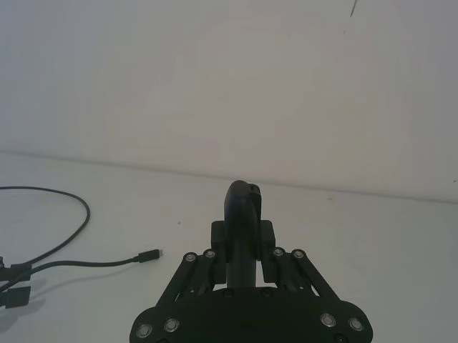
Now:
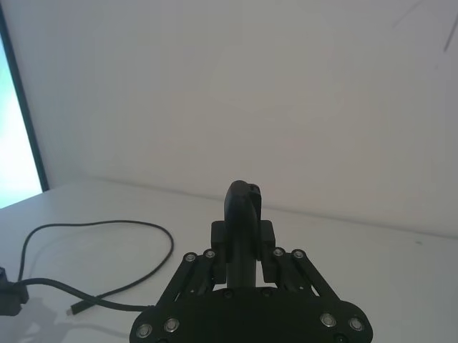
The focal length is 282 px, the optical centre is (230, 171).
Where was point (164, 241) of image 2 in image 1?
[79, 210]
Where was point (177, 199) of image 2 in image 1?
[98, 168]
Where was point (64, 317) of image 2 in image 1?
out of view
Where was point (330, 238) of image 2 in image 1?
hidden
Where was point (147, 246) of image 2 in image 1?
[60, 218]
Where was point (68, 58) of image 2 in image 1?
out of view
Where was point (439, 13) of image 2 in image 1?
out of view
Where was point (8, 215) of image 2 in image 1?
out of view
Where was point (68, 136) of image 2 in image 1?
out of view
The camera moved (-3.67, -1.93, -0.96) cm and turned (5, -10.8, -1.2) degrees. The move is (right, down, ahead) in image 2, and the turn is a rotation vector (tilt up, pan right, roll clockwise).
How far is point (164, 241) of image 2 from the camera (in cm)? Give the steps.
Match in image 1: (79, 210)
Lens distortion: small
Corrected for the turn = (79, 210) rotated by (-5, 10.8, 1.2) degrees = (139, 229)
Shift in x = 139 - 164 = -25 px
Pixels from centre = 139 - 230 = -91 px
Depth = (focal length * move right - pixels from centre * move ahead) / shift = (282 * (-3.67) - (-91) * (-0.96)) / (-25) = (-1034.94 - 87.36) / (-25) = -1122.3 / (-25) = 44.9 cm
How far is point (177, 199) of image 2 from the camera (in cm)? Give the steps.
Match in image 1: (98, 168)
Lens distortion: small
Corrected for the turn = (98, 168) rotated by (-5, 10.8, 1.2) degrees = (158, 190)
Shift in x = 158 - 177 = -19 px
Pixels from centre = 158 - 230 = -72 px
Depth = (focal length * move right - pixels from centre * move ahead) / shift = (282 * (-3.67) - (-72) * (-0.96)) / (-19) = (-1034.94 - 69.12) / (-19) = -1104.06 / (-19) = 58.1 cm
